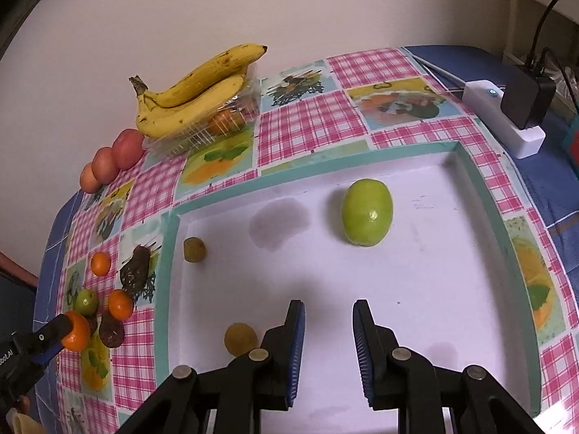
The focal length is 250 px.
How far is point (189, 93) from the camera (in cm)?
26.9
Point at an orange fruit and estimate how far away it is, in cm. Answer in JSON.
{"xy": [121, 306], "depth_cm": 20.5}
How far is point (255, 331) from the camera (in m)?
0.186
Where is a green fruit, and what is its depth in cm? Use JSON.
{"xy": [366, 210], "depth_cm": 16.8}
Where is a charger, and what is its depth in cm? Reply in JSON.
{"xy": [519, 97], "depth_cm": 16.2}
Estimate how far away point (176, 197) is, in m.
0.270
